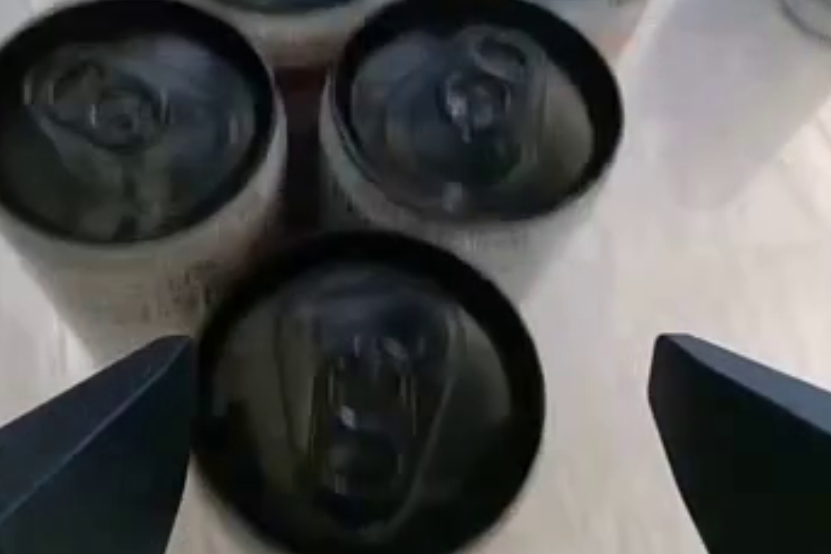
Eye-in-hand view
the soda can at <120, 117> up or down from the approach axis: Up
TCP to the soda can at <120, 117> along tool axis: 4.9 cm
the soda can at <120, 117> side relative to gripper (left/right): Left
